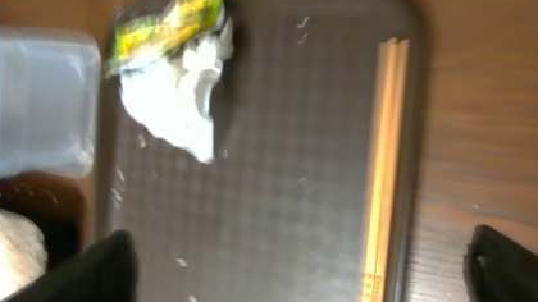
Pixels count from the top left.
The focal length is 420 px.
To move the view from the white tissue seen at 165,90 over to the chopstick seen at 391,81, should the camera pan right or left?

Right

If someone pokes the right side of the white tissue seen at 165,90 from the camera's perspective, does it slide closer or farther with respect to the chopstick seen at 391,81?

Farther

